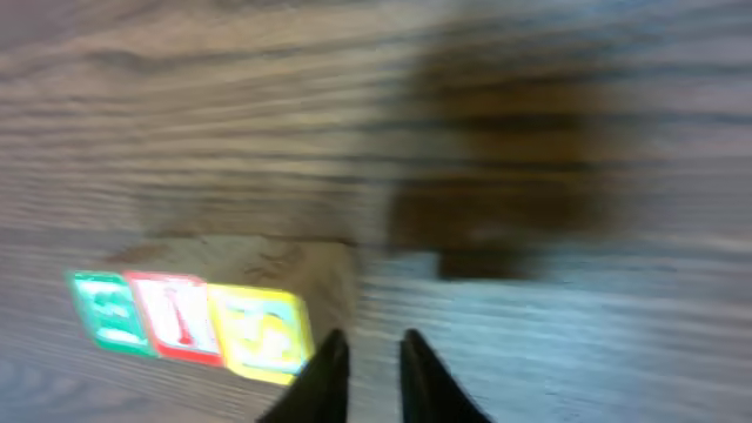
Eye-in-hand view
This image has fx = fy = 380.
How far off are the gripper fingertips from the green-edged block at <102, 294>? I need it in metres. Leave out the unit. 0.086
